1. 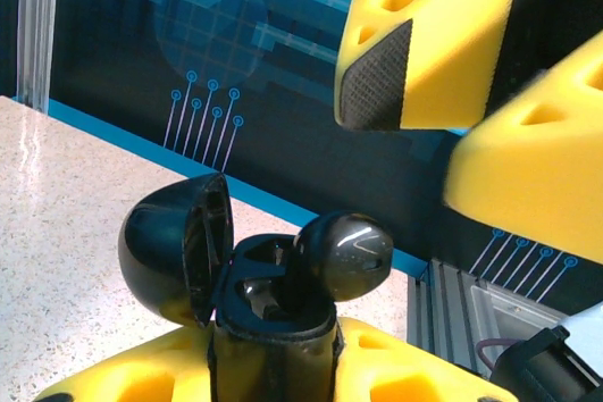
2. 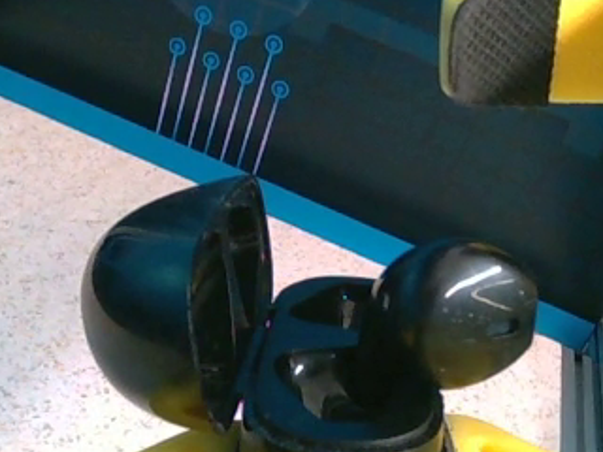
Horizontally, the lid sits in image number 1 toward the left.
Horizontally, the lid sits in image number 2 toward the left.
